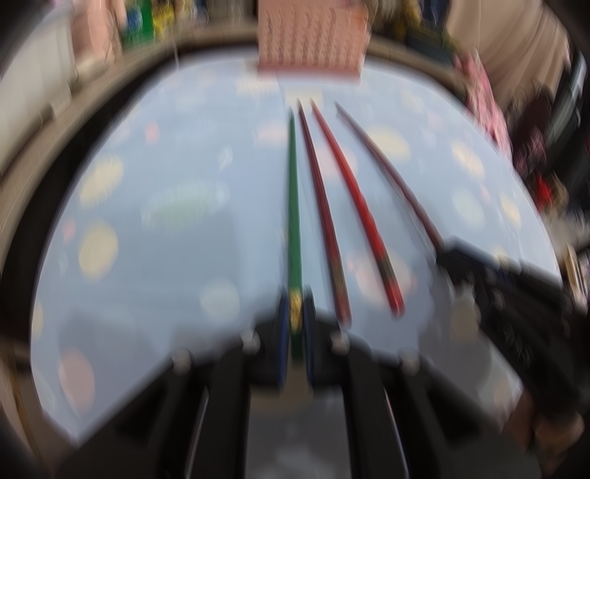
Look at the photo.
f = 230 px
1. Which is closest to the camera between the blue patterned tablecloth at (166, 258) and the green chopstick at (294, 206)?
The blue patterned tablecloth.
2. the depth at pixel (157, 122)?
21.6 centimetres.
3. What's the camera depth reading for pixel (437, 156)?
22.5 centimetres.
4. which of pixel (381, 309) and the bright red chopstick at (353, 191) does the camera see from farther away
The bright red chopstick at (353, 191).
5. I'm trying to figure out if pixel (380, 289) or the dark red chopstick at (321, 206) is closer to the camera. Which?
Pixel (380, 289).
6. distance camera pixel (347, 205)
17.2 centimetres.
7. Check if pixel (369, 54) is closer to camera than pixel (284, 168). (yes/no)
No.
